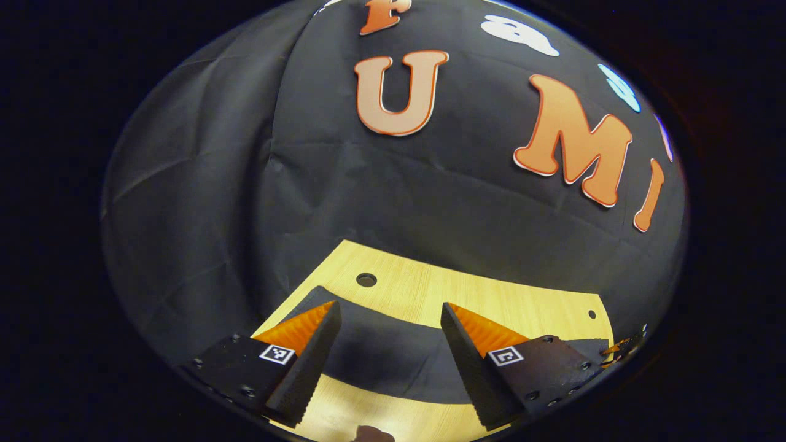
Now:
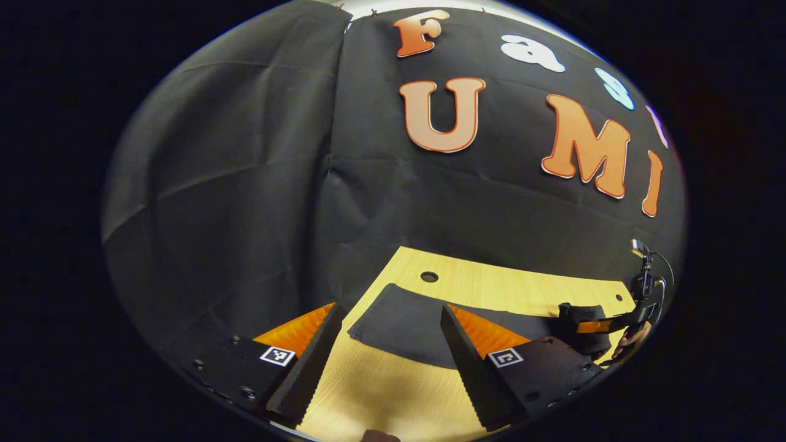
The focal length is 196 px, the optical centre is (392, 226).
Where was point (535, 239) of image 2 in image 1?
[499, 243]
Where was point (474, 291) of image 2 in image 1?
[413, 302]
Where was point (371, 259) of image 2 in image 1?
[316, 251]
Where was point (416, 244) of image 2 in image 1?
[365, 238]
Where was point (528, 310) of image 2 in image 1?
hidden
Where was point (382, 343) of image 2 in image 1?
hidden
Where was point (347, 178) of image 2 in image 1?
[289, 163]
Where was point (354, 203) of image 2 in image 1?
[297, 191]
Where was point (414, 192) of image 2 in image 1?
[356, 181]
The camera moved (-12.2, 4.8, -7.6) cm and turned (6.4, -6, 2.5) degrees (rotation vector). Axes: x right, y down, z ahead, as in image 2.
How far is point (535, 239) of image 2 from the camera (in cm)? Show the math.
Match in image 1: (499, 243)
Lens distortion: too large to triangulate
Depth ≈ 53.6 cm
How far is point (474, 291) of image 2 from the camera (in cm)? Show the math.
Match in image 1: (413, 302)
Lens distortion: too large to triangulate
Depth ≈ 48.2 cm
